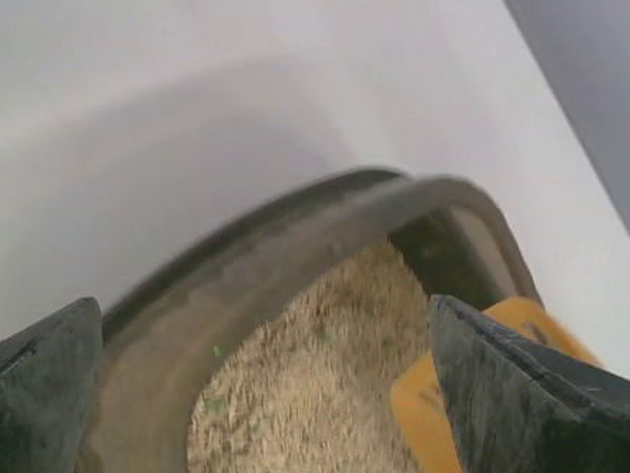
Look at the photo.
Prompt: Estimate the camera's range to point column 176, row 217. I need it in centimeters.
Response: approximately 30.9cm

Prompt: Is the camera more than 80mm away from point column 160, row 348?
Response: yes

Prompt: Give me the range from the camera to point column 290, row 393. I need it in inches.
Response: approximately 11.6in

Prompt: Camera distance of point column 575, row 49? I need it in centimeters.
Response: approximately 61.6cm

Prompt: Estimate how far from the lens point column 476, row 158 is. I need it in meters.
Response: approximately 0.473m

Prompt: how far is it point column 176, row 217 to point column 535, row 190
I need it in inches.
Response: approximately 13.3in

